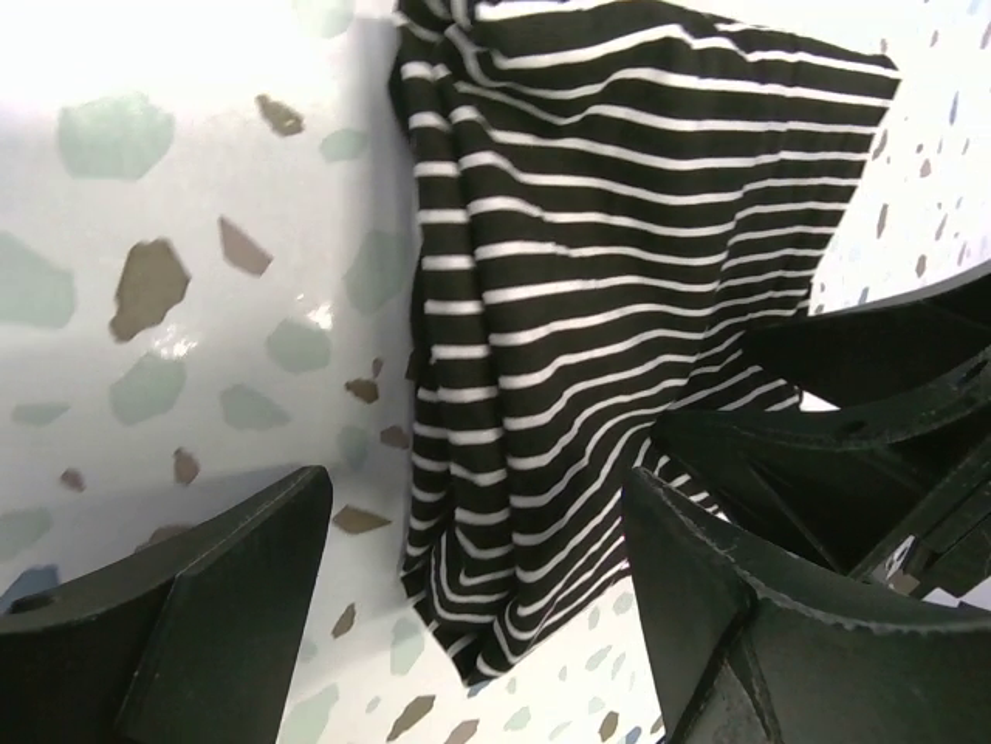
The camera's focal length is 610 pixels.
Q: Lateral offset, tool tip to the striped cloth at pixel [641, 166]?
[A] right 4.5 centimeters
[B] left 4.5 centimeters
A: A
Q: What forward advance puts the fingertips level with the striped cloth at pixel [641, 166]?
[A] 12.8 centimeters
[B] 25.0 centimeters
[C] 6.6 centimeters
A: C
